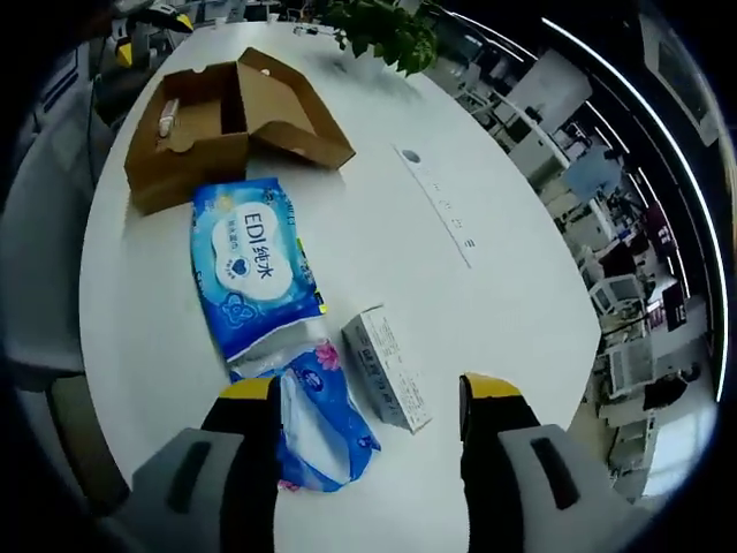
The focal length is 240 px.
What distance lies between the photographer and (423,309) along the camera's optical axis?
306 millimetres

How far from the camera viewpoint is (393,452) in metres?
0.21

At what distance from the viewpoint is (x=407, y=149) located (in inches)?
18.07

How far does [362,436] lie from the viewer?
170 mm

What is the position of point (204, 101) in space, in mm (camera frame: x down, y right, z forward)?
(-347, -336, 313)

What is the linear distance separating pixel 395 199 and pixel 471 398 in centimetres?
33.4

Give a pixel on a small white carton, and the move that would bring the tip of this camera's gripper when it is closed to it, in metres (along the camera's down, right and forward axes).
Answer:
[386,369], offset (0.025, 0.002, 0.062)

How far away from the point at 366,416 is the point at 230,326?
0.530ft

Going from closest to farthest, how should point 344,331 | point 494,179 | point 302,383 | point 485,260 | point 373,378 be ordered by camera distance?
point 302,383
point 373,378
point 344,331
point 485,260
point 494,179

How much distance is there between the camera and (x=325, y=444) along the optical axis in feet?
0.48

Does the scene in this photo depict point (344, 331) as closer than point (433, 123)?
Yes

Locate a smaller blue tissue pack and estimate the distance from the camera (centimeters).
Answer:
(323, 421), 15.6 centimeters

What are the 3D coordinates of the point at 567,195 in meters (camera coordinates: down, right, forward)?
(-0.780, 1.991, 1.757)

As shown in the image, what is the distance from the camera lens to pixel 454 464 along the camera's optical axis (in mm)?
225

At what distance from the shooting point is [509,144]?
10.536 ft

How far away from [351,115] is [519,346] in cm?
56.5

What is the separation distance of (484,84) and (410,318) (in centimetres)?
576.6

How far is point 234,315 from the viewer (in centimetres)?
18.7

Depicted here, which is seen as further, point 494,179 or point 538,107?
point 538,107
